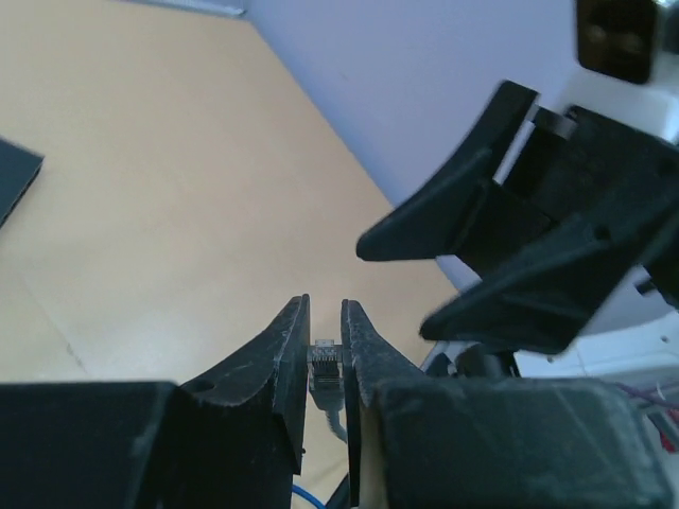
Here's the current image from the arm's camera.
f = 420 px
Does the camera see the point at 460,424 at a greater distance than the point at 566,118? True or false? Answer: false
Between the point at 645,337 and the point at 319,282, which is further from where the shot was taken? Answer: the point at 319,282
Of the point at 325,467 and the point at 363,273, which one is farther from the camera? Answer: the point at 363,273
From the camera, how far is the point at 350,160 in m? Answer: 0.804m
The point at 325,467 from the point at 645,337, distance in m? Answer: 0.374m
